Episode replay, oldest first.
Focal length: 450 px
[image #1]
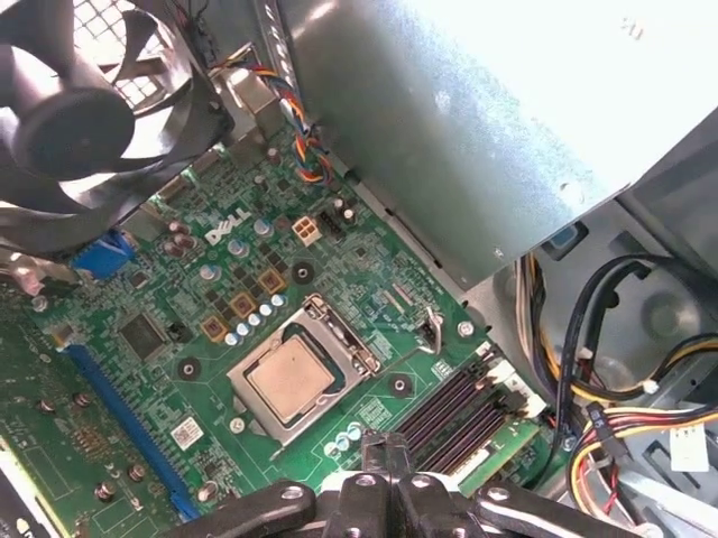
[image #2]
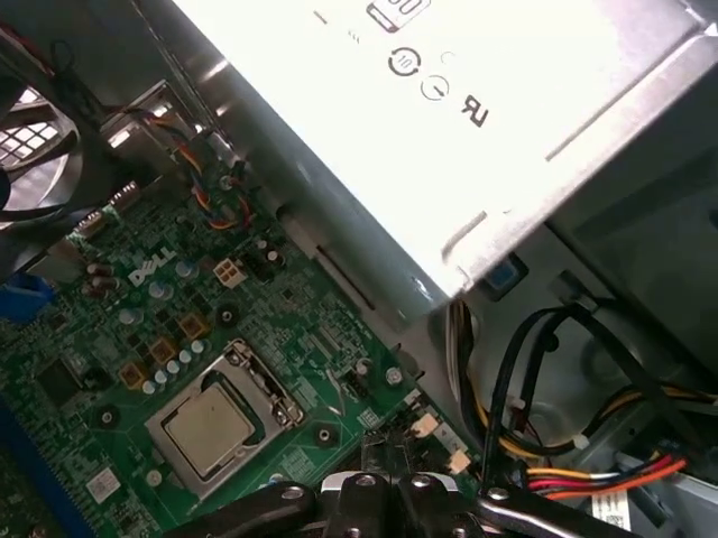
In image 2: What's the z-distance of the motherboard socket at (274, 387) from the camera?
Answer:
Around 21.7 centimetres.
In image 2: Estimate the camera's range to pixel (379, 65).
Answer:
Around 8.9 centimetres.
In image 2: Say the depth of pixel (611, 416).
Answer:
Around 21.2 centimetres.
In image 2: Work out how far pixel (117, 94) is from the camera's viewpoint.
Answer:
Around 18.8 centimetres.
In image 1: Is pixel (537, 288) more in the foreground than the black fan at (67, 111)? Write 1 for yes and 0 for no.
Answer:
0
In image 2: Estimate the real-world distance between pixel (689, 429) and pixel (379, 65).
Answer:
Around 16.3 centimetres.
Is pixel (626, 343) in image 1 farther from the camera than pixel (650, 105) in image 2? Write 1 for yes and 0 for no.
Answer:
1
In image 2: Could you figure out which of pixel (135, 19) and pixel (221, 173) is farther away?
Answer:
Pixel (221, 173).
